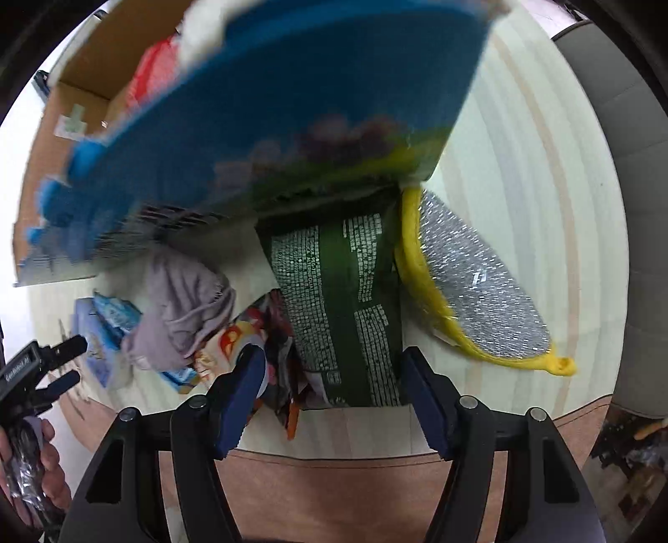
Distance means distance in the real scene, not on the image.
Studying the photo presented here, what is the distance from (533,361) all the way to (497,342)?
3.4 cm

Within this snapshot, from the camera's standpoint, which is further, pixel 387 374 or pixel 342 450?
pixel 342 450

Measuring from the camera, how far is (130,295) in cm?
17.8

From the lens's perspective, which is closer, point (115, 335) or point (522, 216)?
point (522, 216)

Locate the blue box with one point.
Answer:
(267, 104)

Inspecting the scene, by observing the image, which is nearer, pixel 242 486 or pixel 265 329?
pixel 265 329

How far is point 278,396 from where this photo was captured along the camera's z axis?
0.414 ft

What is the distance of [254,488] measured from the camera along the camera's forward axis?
17.4cm

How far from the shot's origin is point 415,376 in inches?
3.46

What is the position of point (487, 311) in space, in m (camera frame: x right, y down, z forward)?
(0.082, 0.013, 0.115)

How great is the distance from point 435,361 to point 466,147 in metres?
0.119

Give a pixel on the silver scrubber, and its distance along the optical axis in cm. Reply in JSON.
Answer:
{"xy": [479, 284], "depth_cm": 11.5}

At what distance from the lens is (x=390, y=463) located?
0.146 m

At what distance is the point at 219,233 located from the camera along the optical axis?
146mm

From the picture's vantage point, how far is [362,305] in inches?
4.01

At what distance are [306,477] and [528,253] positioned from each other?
0.700 feet

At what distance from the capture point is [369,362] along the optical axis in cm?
10.4

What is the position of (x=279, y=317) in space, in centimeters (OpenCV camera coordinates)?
(-2.4, 1.4, 12.1)

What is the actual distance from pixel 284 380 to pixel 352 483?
4.40 inches
